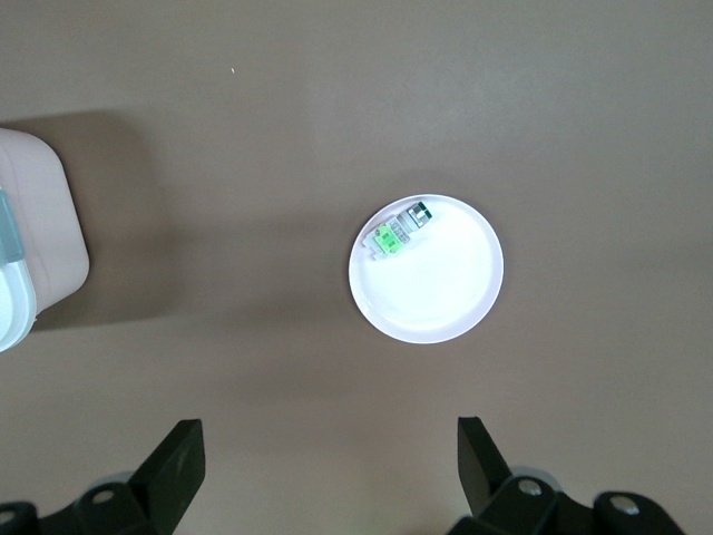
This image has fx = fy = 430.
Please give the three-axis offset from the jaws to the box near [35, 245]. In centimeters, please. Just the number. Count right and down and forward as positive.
-31.0, -5.2, +27.4
